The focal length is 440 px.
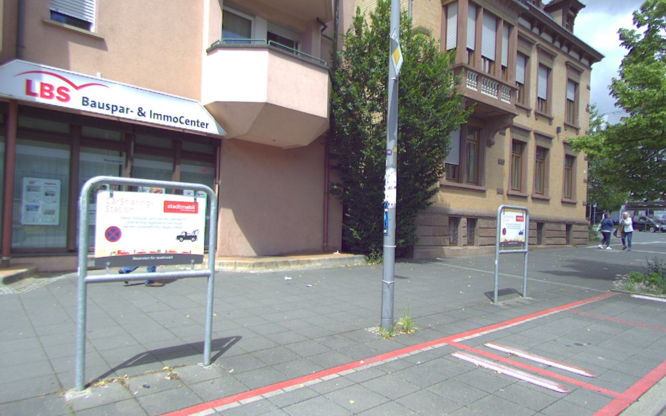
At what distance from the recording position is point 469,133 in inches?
626

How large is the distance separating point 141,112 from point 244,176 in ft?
9.55

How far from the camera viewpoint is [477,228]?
50.5 ft

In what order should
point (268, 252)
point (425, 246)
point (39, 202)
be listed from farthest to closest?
point (425, 246), point (268, 252), point (39, 202)

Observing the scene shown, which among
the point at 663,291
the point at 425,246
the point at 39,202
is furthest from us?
the point at 425,246

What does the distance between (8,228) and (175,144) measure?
3618 millimetres

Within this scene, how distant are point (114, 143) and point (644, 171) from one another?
12174 mm

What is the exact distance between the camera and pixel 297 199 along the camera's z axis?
468 inches

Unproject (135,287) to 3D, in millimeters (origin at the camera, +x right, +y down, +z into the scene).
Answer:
(-3222, 1246, 7051)

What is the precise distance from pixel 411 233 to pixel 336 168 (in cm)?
281

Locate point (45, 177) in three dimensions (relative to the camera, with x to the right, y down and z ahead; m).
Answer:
(-5.59, -0.58, 8.48)

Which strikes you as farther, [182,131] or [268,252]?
[268,252]

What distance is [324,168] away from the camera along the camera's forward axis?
1254cm

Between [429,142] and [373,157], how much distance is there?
1.42m

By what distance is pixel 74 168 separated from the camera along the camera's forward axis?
844cm

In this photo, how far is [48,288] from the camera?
6.72 metres

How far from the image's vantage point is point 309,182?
1218 cm

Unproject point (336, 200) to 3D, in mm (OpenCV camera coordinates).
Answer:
(91, -201, 12883)

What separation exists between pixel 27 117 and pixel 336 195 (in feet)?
24.8

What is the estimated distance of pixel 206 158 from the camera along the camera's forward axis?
34.0 feet

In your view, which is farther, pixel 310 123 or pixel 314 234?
pixel 314 234

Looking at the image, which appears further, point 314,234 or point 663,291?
point 314,234

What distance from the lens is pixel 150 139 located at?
32.0 feet
